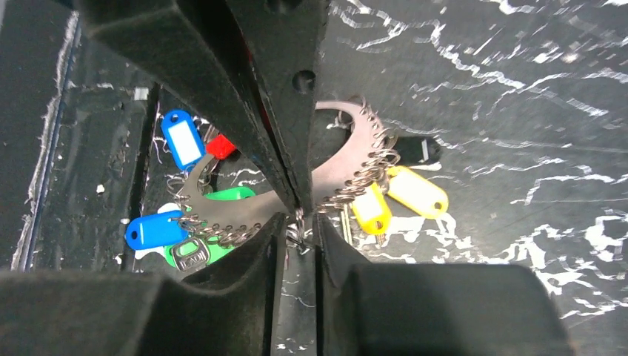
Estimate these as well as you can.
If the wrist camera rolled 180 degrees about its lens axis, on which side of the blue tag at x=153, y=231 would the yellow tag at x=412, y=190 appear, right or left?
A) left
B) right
A
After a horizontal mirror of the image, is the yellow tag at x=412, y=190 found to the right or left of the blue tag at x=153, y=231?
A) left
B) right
A
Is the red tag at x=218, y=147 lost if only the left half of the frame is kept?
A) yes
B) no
B
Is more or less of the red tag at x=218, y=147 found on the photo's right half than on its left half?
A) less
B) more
A
